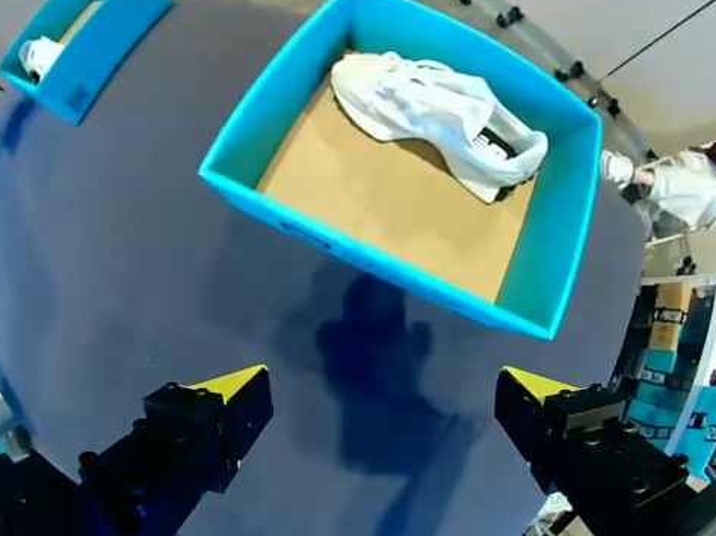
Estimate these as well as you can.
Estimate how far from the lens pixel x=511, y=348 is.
Looks like 41.0 centimetres.
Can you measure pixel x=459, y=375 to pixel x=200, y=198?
Around 42.4 centimetres.
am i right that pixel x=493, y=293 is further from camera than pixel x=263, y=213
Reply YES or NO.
YES.
